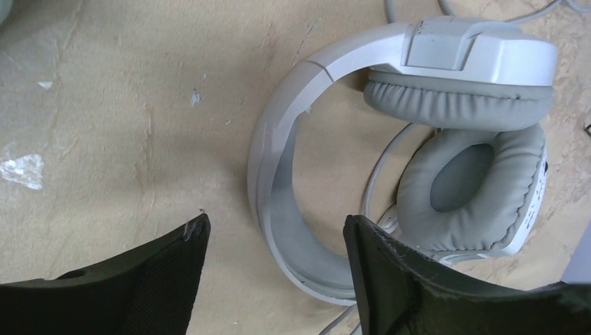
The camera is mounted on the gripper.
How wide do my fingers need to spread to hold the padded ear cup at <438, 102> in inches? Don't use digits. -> One inch
